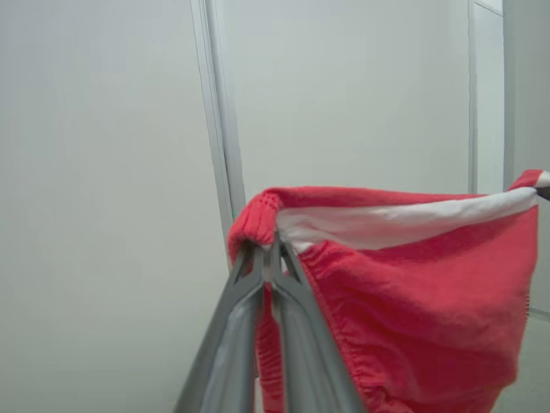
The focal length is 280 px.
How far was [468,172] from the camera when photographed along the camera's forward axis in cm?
106.1

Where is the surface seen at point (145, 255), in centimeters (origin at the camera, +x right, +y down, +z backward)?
(-27.1, 10.3, -58.0)

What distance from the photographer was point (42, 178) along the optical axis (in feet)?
1.58

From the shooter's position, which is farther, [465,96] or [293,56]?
[465,96]

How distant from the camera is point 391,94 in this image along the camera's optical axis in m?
0.91

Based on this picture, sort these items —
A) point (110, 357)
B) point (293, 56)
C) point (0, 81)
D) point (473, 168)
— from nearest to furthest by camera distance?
1. point (0, 81)
2. point (110, 357)
3. point (293, 56)
4. point (473, 168)

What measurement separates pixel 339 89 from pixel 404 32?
1.109ft

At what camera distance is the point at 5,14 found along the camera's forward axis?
43.6 cm

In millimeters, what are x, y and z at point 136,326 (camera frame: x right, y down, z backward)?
(-295, 255, -576)

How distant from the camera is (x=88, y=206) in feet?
1.71

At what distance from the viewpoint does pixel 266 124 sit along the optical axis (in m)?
0.70

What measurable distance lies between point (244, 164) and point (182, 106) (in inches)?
7.29

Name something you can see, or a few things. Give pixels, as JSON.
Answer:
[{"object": "garment", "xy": [409, 298]}]

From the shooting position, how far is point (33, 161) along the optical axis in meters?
0.47

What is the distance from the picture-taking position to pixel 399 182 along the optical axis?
97.0 centimetres

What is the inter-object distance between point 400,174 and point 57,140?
950mm

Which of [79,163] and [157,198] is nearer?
[79,163]

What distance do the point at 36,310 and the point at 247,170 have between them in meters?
0.51
